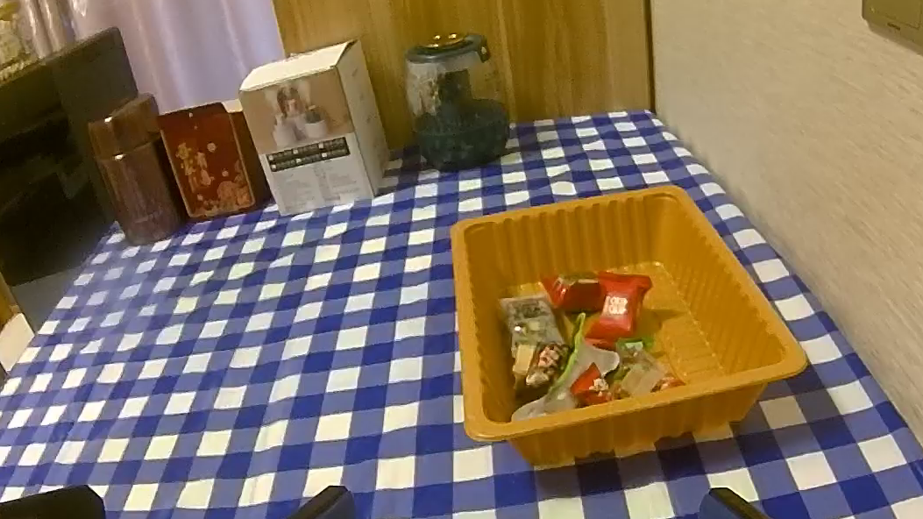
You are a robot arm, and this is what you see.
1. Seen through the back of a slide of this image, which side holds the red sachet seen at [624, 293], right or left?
left
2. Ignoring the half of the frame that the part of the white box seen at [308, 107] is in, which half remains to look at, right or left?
right
